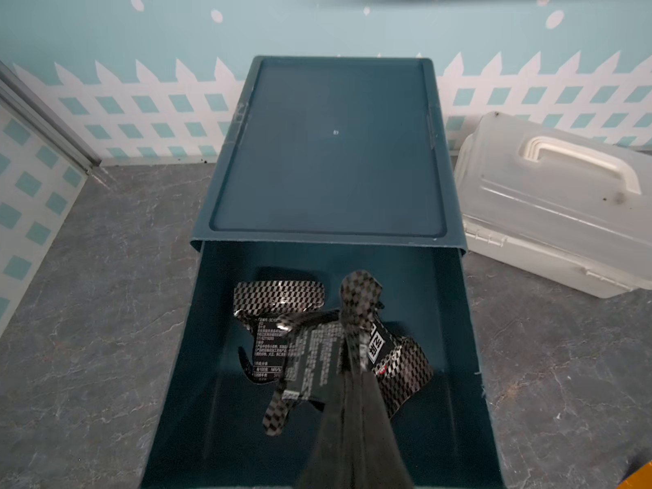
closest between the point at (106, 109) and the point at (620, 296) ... the point at (620, 296)
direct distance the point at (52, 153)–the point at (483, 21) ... 71.8 centimetres
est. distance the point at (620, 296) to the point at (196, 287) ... 53.6 centimetres
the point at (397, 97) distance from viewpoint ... 24.4 centimetres
